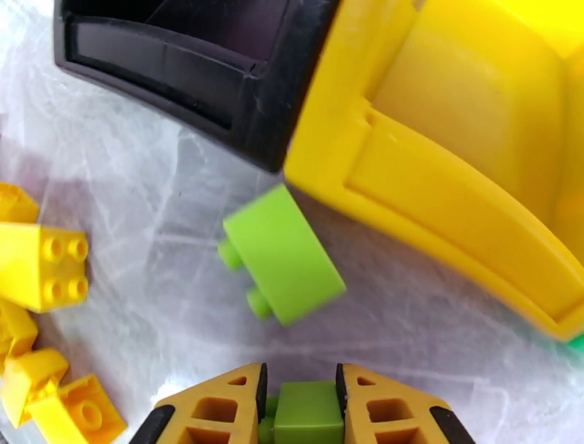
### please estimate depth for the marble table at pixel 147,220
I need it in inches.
roughly 4.3 in

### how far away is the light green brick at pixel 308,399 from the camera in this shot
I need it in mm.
roughly 79 mm

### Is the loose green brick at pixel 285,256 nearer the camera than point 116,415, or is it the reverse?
the loose green brick at pixel 285,256

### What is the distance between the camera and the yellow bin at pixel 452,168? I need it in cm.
roughly 6.2 cm

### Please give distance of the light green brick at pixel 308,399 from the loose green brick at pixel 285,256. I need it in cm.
roughly 4.4 cm

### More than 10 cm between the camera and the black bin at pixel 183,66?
no

